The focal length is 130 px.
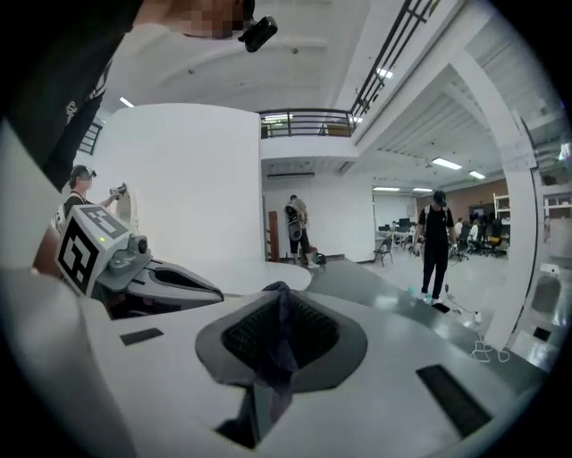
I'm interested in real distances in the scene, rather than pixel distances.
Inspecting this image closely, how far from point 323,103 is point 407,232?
19.841 feet

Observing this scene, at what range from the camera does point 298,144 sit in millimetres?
2542

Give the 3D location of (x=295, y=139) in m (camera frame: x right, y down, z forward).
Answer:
(0.188, -1.831, 2.551)

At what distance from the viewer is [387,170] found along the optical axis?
3645 millimetres

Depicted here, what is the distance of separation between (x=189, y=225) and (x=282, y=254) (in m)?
3.092

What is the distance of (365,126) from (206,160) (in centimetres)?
259.4

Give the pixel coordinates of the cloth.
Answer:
[279, 344]

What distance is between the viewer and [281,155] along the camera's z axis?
253.9cm

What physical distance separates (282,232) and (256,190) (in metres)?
2.896

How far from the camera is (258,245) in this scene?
1.037 meters

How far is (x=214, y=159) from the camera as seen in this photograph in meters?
1.024

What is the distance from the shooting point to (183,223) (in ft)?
3.283

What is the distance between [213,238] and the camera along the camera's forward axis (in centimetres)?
101.4

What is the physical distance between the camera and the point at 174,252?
0.996m

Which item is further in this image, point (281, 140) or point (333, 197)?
point (333, 197)

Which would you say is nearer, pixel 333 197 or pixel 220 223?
pixel 220 223

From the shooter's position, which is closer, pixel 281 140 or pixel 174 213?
pixel 174 213

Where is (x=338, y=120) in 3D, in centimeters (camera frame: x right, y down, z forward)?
(129.6, -264.2, 273.8)
